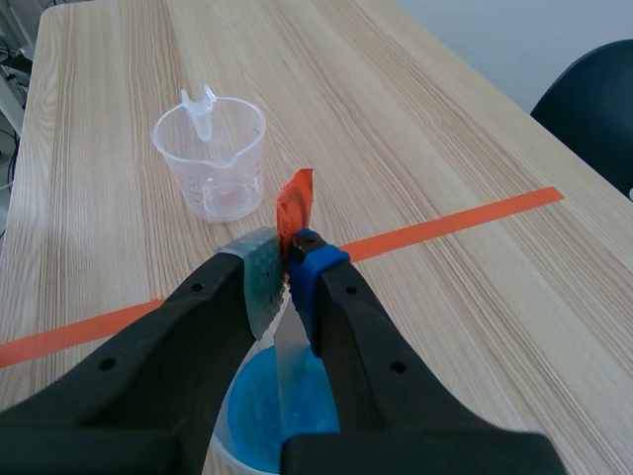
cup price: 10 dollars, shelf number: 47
Is pixel (606,282) more remote from the camera than the blue solution @ (259,416)? Answer in JSON.
=> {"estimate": true}
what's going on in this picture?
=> a dark two-fingered gripper is over a wooden table, with a clear cup holding a small white plastic piece, a container with something blue in it below the gripper, and a strip of orange tape across the tabletop.
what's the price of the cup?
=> the cup's price is 10 dollars.
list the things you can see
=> gripper, clear cup, white plastic piece, container with something blue, orange tape, wooden table, dark rounded object
Pixel (240,319) — depth? Answer in centimeters. Answer in JSON.
=> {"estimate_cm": 10.2}
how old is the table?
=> can't tell the table's age from a photo.
So how far is pixel (606,282) from the blue solution @ (259,416)? Answer in centimeters. Answer in JSON.
=> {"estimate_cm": 30.9}
